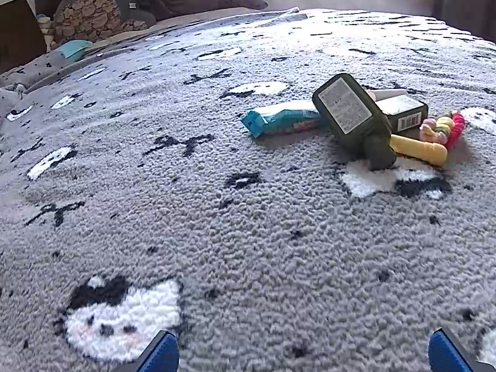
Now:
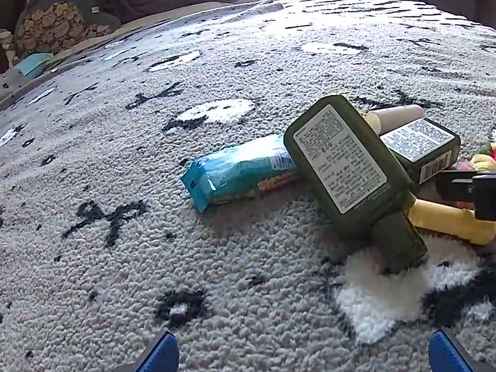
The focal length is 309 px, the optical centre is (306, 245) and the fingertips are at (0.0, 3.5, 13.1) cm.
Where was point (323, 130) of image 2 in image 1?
[336, 91]
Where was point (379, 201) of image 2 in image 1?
[367, 126]
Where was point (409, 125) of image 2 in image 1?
[395, 97]
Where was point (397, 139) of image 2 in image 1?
[385, 103]
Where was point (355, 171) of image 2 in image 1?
[354, 111]
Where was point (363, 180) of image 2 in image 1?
[358, 116]
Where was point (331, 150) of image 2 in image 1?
[341, 101]
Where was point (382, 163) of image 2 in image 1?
[371, 109]
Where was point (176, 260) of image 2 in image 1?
[239, 160]
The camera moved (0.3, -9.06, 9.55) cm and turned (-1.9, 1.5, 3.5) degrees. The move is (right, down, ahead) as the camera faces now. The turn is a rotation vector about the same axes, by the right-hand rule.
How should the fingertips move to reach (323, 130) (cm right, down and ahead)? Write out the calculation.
In image 1: (336, 91)
Lens distortion: too large to triangulate
Depth by eye: about 16.5 cm
Right of the camera: about 1.0 cm
Down from the camera: about -6.5 cm
Offset = (right, down, depth) - fingertips = (1.0, -6.5, 16.5) - (0.0, 3.5, 13.1) = (1.0, -10.0, 3.4) cm
Between the fingers? no
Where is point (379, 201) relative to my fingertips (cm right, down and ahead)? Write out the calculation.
In image 1: (367, 126)
Lens distortion: too large to triangulate
Depth by eye: about 14.7 cm
Right of the camera: about 3.6 cm
Down from the camera: about -2.2 cm
Offset = (right, down, depth) - fingertips = (3.6, -2.2, 14.7) - (0.0, 3.5, 13.1) = (3.6, -5.7, 1.6) cm
Between the fingers? no
